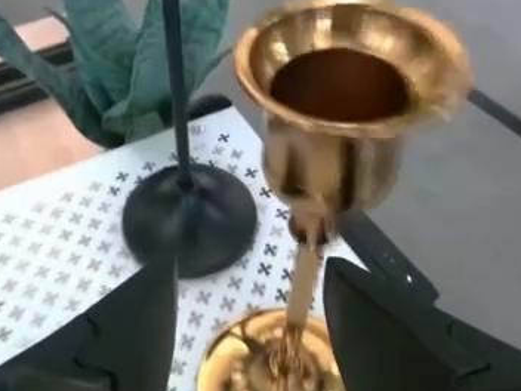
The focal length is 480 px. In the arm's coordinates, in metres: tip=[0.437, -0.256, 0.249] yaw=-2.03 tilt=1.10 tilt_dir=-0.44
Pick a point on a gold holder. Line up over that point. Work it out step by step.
Gold holder: pixel (351, 65)
Spot straight below the gripper: (252, 274)
Offset right in the picture ~ 0.015 m
Offset up in the picture ~ 0.010 m
Picture right, in the arm's axes = (cos(yaw), sin(yaw)) = (cos(-2.03), sin(-2.03)) = (-0.443, -0.896)
Picture up, in the arm's axes = (-sin(yaw), cos(yaw)) = (0.896, -0.443)
Move = offset right * picture right + offset up * picture up = 0.015 * (-0.443, -0.896) + 0.010 * (0.896, -0.443) = (0.002, -0.018) m
Goal = tip + move = (0.437, -0.256) + (0.002, -0.018) = (0.439, -0.274) m
Length of the move = sqrt(0.002**2 + (-0.018)**2) = 0.018 m
Already lined up (within 0.02 m)? 0.018 < 0.02, so yes
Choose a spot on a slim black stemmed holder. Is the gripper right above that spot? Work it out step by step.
Slim black stemmed holder: pixel (191, 218)
Spot straight below the gripper: (252, 274)
Offset right in the picture ~ -0.021 m
Offset up in the picture ~ 0.086 m
Picture right, in the arm's axes = (cos(yaw), sin(yaw)) = (cos(-2.03), sin(-2.03)) = (-0.443, -0.896)
Picture up, in the arm's axes = (-sin(yaw), cos(yaw)) = (0.896, -0.443)
Move = offset right * picture right + offset up * picture up = -0.021 * (-0.443, -0.896) + 0.086 * (0.896, -0.443) = (0.086, -0.019) m
Goal = tip + move = (0.437, -0.256) + (0.086, -0.019) = (0.523, -0.275) m
Length of the move = sqrt(0.086**2 + (-0.019)**2) = 0.088 m
Lined up (within 0.02 m)? 0.088 >= 0.02, so no
